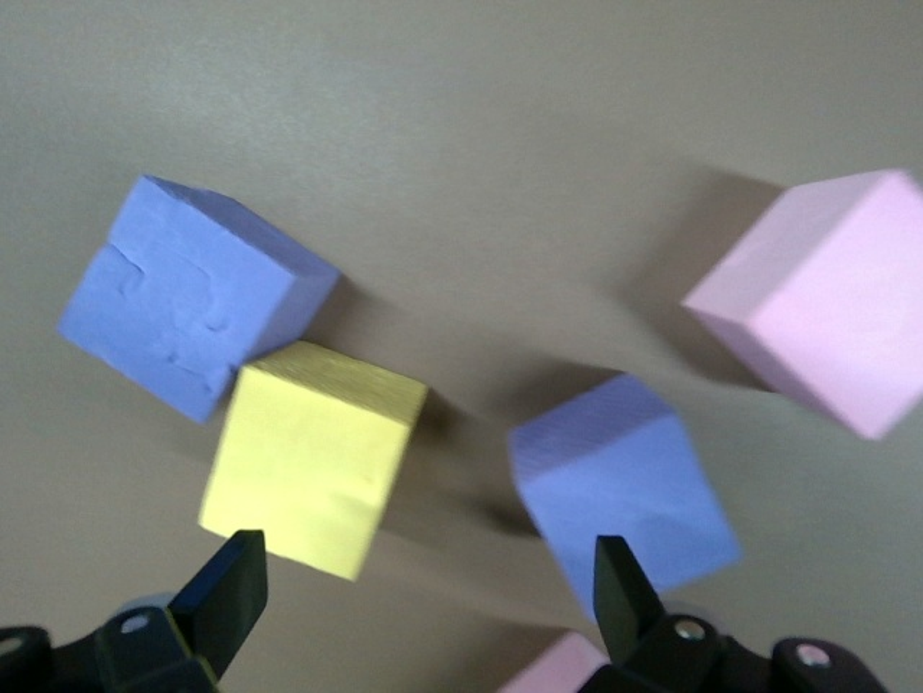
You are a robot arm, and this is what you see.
The distance from the gripper fingertips to the purple cube near 829,296 is what? Answer in a sentence. Measured from the fingertips, the purple cube near 829,296 is 14.9 centimeters away.
Which way must you shift to be aligned with the yellow cube near 310,455: left or right? Answer in a sentence. To grasp the yellow cube near 310,455, the jaws have to slide left.
Would a 1.2 centimeters advance of the TCP along its approach vector fall short of the yellow cube near 310,455? Reply YES or NO. YES
As viewed from the wrist camera, by how much is the yellow cube near 310,455 above or below the gripper's line? Answer in a sentence. In the gripper's frame, the yellow cube near 310,455 sits relative to its pointing line, up or down, at 2.5 centimeters up.
